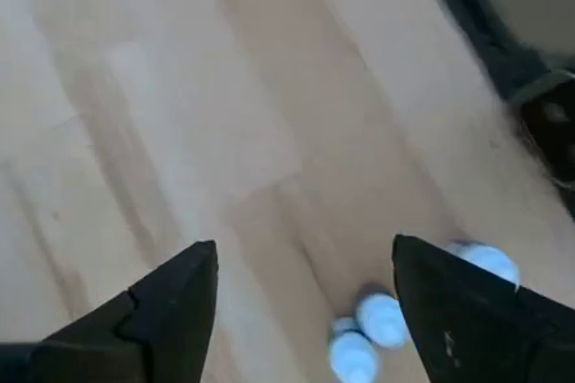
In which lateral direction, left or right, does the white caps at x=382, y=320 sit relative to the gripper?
right
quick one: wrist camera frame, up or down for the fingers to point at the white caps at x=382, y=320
down
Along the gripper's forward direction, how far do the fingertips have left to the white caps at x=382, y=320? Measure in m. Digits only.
0.027
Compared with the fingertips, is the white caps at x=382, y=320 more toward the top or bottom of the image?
bottom
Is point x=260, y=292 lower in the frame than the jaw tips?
yes
